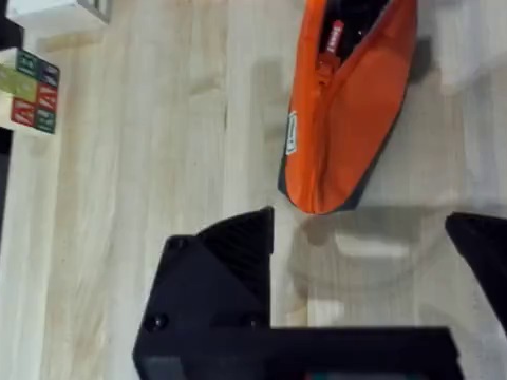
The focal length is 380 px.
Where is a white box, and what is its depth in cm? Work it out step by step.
Position in the image: (50, 17)
Edge pixels: (8, 18), (108, 18)
Apparent size = 108 − 8 = 100 px
Real size ≈ 12.0 cm
Distance from the camera = focal length × real size ÷ apparent size = 380 × 12.0 ÷ 100 = 45.6 cm
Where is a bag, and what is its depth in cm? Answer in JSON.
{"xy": [357, 32], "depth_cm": 28.7}
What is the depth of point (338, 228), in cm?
35.3
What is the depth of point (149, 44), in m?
0.458
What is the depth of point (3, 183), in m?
1.763
